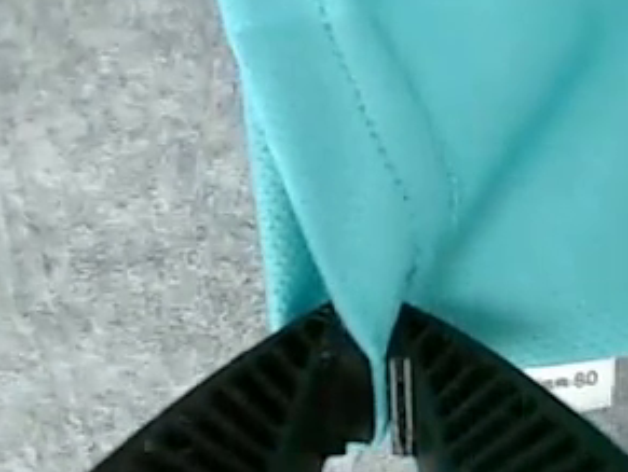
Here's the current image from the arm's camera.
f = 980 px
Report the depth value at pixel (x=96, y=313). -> Estimated at 22.3 cm.
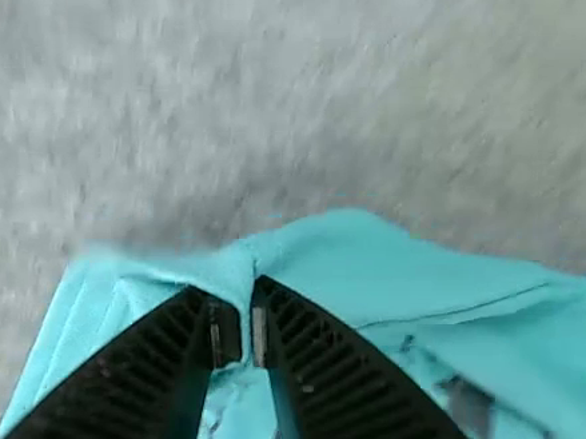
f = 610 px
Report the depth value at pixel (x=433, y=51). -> Estimated at 24.6 cm.
